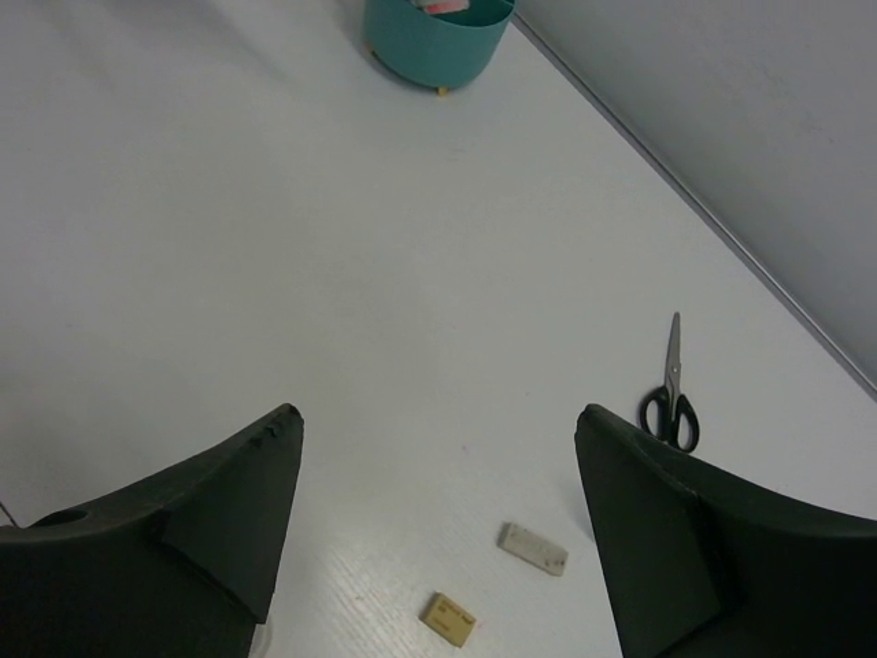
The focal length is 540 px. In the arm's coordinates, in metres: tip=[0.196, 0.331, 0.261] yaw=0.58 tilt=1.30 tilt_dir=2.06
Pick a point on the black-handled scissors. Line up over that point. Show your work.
Black-handled scissors: at (674, 407)
Where the gripper would land: (324, 523)
Offset right in the image ≈ 0.324 m
Offset up in the image ≈ 0.113 m
Image right, in the arm's axes = (cos(yaw), sin(yaw)) = (cos(0.58), sin(0.58)) = (0.836, 0.548)
Image up, in the arm's axes = (-sin(yaw), cos(yaw)) = (-0.548, 0.836)
Move = offset right × image right + offset up × image up = 0.324 × (0.836, 0.548) + 0.113 × (-0.548, 0.836) = (0.209, 0.272) m
Target = tip + move = (0.196, 0.331) + (0.209, 0.272) = (0.405, 0.603) m
Length of the move = √(0.209² + 0.272²) = 0.343 m
Lined up before moving (within 0.02 m)? 0.343 ≥ 0.02, so no
